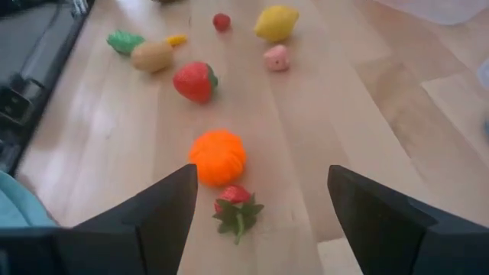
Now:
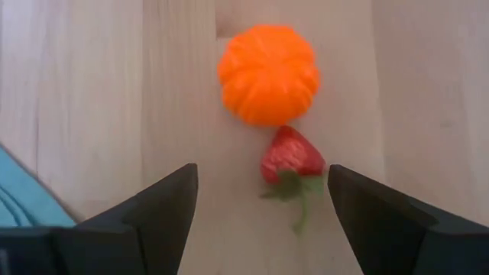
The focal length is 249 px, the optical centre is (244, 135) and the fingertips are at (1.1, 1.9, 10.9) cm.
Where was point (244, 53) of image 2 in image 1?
[200, 144]
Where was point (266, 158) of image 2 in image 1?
[216, 200]
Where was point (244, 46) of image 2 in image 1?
[200, 141]
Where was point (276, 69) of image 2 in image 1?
[216, 149]
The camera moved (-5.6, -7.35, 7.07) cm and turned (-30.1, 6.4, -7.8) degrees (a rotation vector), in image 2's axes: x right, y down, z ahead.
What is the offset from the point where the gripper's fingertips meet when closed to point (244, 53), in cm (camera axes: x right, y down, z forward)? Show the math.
Match in image 1: (200, 144)
Lens distortion: small
Corrected for the turn = (200, 144) rotated by (30.1, -6.4, 7.8) degrees = (171, -9)
Disparity in x = 171 - 244 = -73 px
Pixels from centre = 171 - 244 = -73 px
Depth = (focal length × move right - pixels from centre × move ahead) / disparity = (249 × (-5.6) - (-73) × 7.07) / (-73) = (-1394.4 - (-516.11)) / (-73) = -878.29 / (-73) = 12.0 cm
Right of the camera = (x - centre x) × depth / focal length = (244 - 244) × 12.0 / 249 = 0.0 cm
Down from the camera = (y - centre y) × depth / focal length = (53 - 135) × 12.0 / 249 = -4.0 cm
From the fingertips = (right, down, depth) - fingertips = (0.0, -4.0, 12.0) - (1.1, 1.9, 10.9) = (-1.1, -5.9, 1.1) cm
Between the fingers? no
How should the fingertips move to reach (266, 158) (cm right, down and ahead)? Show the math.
Match in image 1: (216, 200)
Lens distortion: small
Corrected for the turn = (216, 200) rotated by (30.1, -6.4, 7.8) degrees = (187, 60)
Disparity in y = 60 - 158 = -98 px
Pixels from centre = 60 - 135 = -75 px
Depth = (focal length × move down - pixels from centre × move ahead) / disparity = (249 × (-7.35) - (-75) × 7.07) / (-98) = (-1830.15 - (-530.25)) / (-98) = -1299.9 / (-98) = 13.3 cm
Right of the camera = (x - centre x) × depth / focal length = (266 - 244) × 13.3 / 249 = 1.2 cm
Down from the camera = (y - centre y) × depth / focal length = (158 - 135) × 13.3 / 249 = 1.2 cm
From the fingertips = (right, down, depth) - fingertips = (1.2, 1.2, 13.3) - (1.1, 1.9, 10.9) = (0.1, -0.7, 2.4) cm
Between the fingers? no
